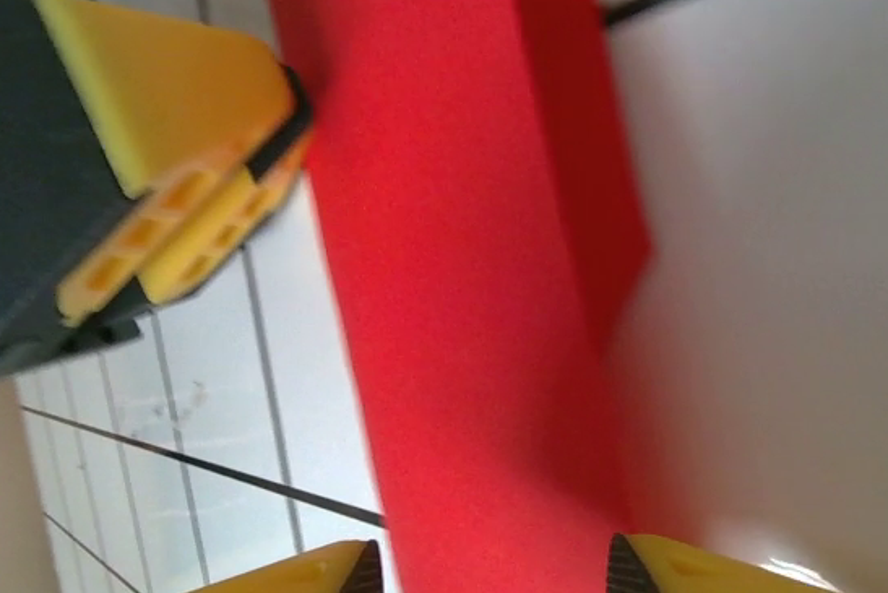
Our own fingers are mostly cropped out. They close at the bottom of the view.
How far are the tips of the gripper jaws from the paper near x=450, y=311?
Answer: 5.1 cm
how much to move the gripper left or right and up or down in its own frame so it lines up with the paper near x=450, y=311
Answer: left: 0.8 cm, up: 2.0 cm
